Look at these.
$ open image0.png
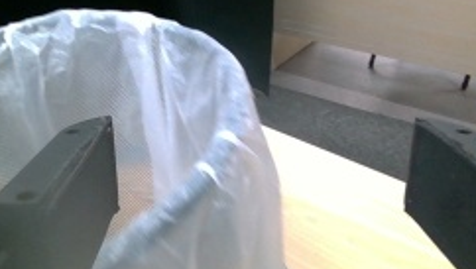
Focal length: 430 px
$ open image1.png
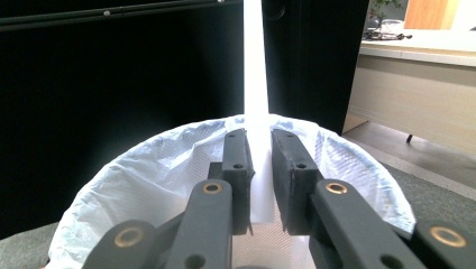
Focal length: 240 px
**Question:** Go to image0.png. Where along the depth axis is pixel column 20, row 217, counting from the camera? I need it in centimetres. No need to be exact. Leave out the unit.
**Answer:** 7

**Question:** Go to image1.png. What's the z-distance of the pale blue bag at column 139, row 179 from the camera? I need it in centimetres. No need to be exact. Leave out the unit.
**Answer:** 24

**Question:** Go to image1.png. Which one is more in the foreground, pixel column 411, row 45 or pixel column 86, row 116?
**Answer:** pixel column 86, row 116

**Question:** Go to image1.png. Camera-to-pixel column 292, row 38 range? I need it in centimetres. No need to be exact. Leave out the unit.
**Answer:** 150

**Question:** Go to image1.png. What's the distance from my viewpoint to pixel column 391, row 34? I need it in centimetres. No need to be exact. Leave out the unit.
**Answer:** 153

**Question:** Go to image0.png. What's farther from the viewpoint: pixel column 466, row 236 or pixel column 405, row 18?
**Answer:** pixel column 405, row 18

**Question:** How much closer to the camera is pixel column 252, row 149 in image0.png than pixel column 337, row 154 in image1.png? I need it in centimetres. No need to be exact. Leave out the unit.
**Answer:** 5

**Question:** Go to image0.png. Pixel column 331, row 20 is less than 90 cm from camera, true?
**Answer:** No.

